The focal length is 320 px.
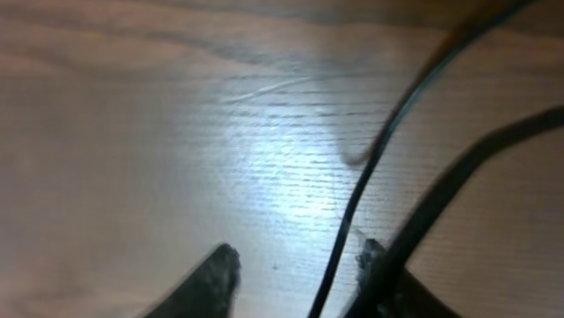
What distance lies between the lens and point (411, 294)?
6.3 centimetres

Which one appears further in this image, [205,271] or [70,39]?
[70,39]

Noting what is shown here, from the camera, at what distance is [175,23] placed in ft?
0.46

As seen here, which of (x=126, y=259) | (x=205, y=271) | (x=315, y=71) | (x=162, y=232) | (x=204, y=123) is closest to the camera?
(x=205, y=271)

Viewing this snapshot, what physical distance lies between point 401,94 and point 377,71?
15 millimetres

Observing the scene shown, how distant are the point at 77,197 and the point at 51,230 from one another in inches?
1.91

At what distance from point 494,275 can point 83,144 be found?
247 mm

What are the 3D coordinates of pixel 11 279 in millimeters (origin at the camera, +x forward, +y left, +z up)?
(279, 230, -103)

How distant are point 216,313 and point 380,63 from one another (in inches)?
4.33

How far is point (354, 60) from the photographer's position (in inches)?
5.27

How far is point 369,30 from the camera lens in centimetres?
12.7

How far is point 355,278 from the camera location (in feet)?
0.67

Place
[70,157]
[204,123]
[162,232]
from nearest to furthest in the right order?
[204,123]
[70,157]
[162,232]

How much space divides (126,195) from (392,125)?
0.16 meters

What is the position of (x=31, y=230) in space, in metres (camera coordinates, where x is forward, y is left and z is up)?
(0.237, 0.182, -0.051)

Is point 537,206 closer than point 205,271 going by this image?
No

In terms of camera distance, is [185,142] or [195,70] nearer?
[195,70]

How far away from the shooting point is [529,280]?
0.586 ft

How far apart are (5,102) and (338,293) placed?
227mm

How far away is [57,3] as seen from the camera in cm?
14.5

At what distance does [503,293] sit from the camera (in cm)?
18.8

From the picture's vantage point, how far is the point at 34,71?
0.542ft

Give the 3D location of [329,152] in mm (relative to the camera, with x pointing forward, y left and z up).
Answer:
(159, -23, 3)
